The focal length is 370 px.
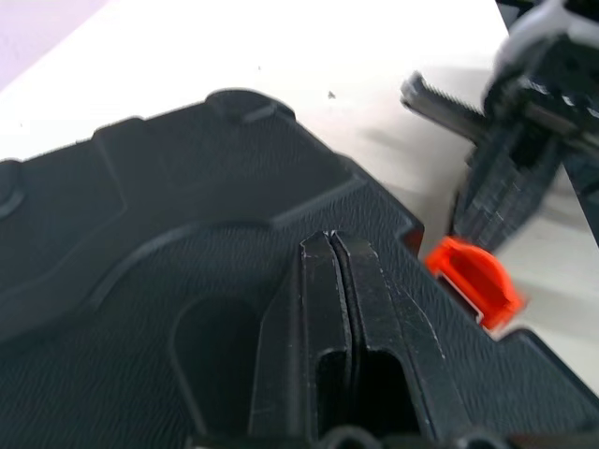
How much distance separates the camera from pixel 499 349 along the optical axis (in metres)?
0.08

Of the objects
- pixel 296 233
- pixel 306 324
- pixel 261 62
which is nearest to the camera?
pixel 306 324

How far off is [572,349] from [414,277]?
0.317 ft

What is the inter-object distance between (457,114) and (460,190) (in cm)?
5.5

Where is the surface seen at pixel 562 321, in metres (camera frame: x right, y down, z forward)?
(0.106, 0.038, 0.147)

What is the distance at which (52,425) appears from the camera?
0.08m

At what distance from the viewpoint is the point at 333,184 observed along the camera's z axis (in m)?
0.12

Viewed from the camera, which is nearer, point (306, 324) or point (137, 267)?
point (306, 324)

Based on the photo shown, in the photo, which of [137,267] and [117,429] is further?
[137,267]

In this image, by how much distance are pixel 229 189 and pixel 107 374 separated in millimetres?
66

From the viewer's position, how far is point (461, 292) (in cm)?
10.8

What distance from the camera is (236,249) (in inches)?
4.25

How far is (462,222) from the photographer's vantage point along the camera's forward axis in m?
0.14

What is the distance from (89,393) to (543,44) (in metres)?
0.19

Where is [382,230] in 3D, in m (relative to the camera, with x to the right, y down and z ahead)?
(0.024, 0.001, 0.109)

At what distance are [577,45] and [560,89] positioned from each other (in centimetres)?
2.0

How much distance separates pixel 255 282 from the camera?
0.10 m

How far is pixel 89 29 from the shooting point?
1.011 ft

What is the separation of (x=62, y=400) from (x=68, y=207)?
6.8 centimetres

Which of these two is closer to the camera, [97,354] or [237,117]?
[97,354]

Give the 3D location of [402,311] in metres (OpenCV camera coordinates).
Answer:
(0.020, 0.016, 0.071)

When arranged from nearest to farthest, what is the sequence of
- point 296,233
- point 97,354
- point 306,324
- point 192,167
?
point 306,324 → point 97,354 → point 296,233 → point 192,167

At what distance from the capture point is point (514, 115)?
0.478 ft
